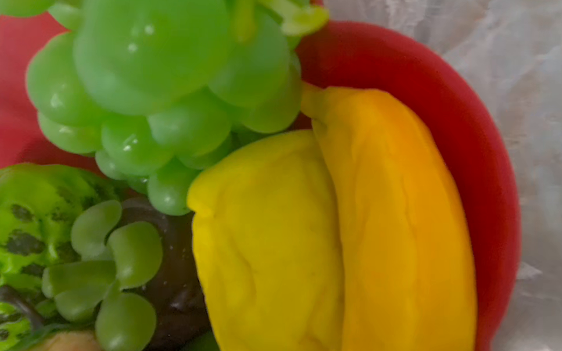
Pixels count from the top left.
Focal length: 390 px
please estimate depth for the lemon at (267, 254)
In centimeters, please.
Close to 10.1 centimeters.
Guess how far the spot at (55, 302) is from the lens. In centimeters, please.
It's about 14.5 centimeters away.
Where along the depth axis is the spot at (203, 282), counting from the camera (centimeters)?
10.5 centimeters.
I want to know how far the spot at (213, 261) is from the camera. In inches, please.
Depth: 4.1 inches.
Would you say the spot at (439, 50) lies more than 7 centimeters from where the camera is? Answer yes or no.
Yes
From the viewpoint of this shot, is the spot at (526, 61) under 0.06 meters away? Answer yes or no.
No
